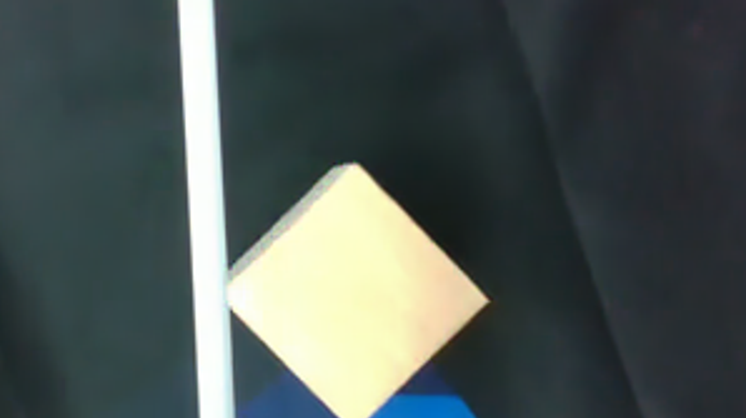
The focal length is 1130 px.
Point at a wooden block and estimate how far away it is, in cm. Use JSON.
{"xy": [351, 296], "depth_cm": 34.6}
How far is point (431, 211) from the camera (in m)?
0.404
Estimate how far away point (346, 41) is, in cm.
40.1
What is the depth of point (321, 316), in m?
0.346
